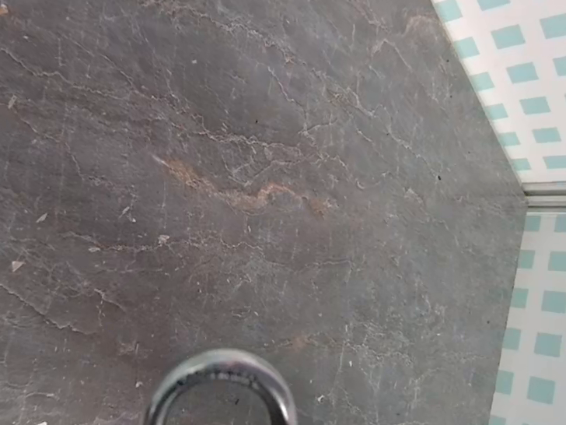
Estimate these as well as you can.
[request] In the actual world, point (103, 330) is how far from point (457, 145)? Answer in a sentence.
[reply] Measured in 3D, the distance from point (103, 330) to point (457, 145) is 487 mm.
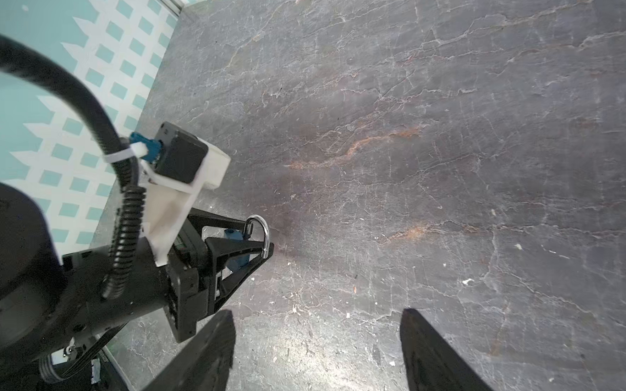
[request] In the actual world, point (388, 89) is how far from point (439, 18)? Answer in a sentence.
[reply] Measured in 3D, the distance from point (388, 89) to point (439, 18) is 92 mm.
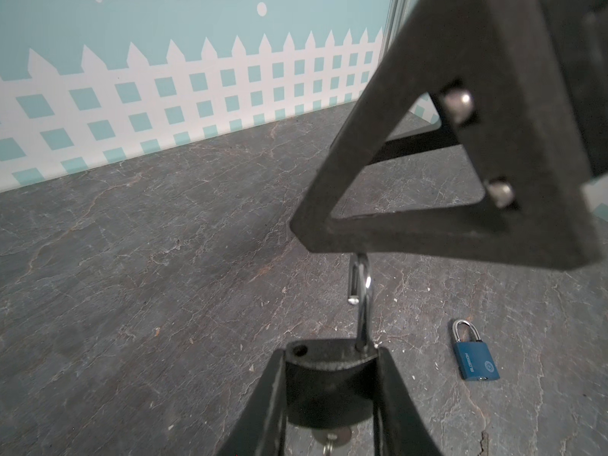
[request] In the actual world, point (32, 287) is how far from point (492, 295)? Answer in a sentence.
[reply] Measured in 3D, the distance from point (32, 287) to point (492, 295) is 572 mm.
